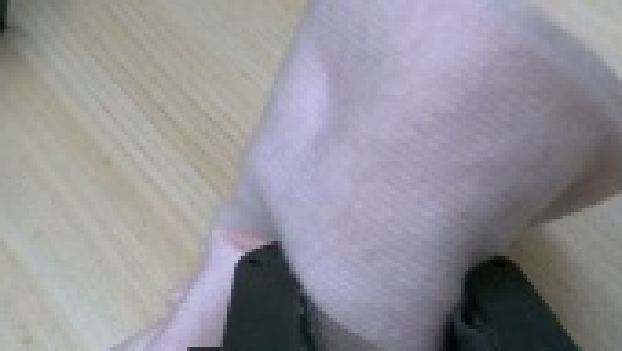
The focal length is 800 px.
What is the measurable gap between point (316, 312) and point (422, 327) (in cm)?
1.2

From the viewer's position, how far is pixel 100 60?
17.4 cm

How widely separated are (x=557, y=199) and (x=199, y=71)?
9.4 cm

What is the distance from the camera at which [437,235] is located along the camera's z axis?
84 millimetres

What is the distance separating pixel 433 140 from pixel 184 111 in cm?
9.0

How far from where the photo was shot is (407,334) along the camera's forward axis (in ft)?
0.28

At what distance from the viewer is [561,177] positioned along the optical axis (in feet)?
0.28

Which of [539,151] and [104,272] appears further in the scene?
[104,272]

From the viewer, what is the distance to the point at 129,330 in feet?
0.47

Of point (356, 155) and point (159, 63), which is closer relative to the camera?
point (356, 155)

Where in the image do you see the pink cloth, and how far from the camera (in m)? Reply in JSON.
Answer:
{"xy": [444, 166], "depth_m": 0.082}

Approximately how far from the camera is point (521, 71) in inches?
3.05

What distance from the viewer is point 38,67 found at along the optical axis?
17.8 cm

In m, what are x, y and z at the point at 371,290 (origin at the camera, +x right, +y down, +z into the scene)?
(0.006, 0.013, 0.085)

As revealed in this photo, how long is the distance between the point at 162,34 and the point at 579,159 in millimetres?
110

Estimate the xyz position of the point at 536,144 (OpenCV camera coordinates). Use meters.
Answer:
(0.022, -0.003, 0.080)

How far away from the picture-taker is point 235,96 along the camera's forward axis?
0.16m
